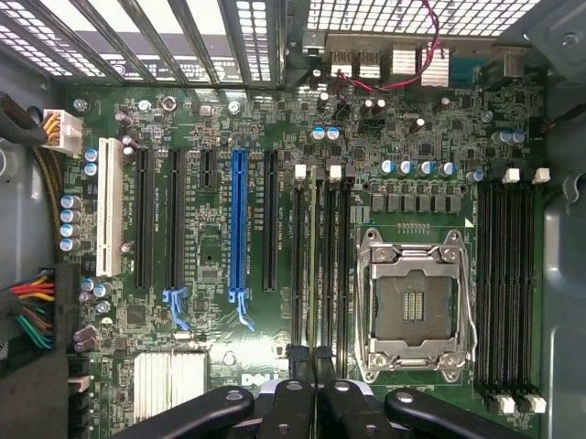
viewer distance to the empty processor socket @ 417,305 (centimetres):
23.9
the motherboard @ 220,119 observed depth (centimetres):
23.8
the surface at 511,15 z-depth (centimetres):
18.5
